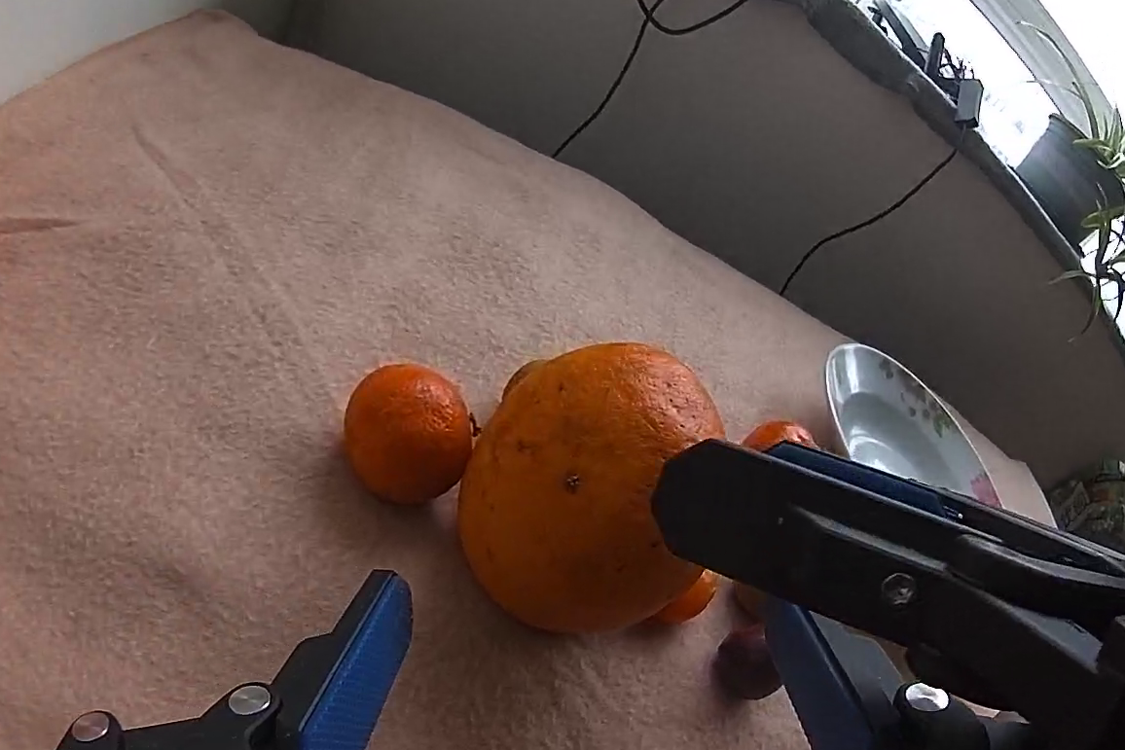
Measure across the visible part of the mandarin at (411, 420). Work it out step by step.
Physical size ≈ 3.7 cm
Endpoints: (388, 501), (427, 365)
Apparent size = sqrt((427 - 388)^2 + (501 - 365)^2) = 141 px
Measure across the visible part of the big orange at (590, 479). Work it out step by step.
Physical size ≈ 6.9 cm
Endpoints: (580, 634), (599, 342)
Apparent size = sqrt((599 - 580)^2 + (634 - 342)^2) = 293 px
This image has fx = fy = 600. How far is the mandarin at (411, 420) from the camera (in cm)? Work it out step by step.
Depth = focal length * physical size / apparent size = 600 * 3.7 / 141 = 15.7 cm
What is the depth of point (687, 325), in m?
0.294
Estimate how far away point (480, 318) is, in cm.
22.1
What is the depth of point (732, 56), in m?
0.387
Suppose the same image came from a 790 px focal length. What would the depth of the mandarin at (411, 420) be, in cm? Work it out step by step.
Depth = focal length * physical size / apparent size = 790 * 3.7 / 141 = 20.7 cm
